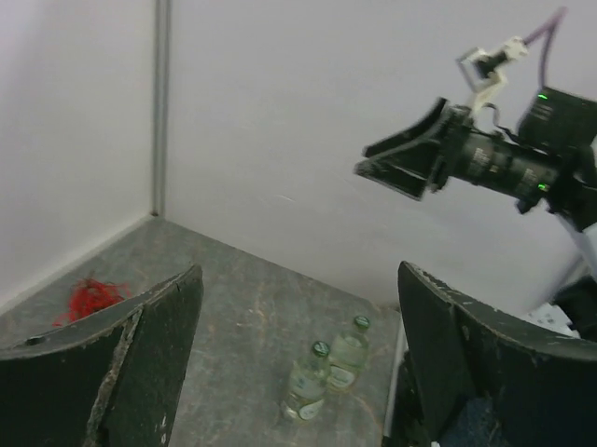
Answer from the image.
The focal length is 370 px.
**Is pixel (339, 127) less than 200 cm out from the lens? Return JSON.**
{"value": true}

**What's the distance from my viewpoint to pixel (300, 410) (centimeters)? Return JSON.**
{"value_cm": 56.5}

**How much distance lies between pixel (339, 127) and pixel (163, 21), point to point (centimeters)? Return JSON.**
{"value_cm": 45.3}

